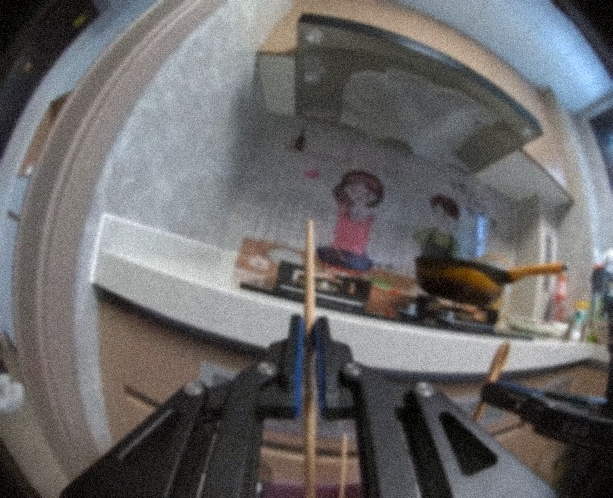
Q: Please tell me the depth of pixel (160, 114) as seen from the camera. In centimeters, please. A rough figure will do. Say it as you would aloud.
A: twenty-nine centimetres
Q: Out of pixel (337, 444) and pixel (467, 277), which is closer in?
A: pixel (337, 444)
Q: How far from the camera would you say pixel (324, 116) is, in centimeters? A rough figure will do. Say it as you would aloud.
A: eighty-three centimetres
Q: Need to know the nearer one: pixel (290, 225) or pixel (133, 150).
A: pixel (133, 150)
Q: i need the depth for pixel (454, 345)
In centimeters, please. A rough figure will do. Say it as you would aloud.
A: twenty-five centimetres
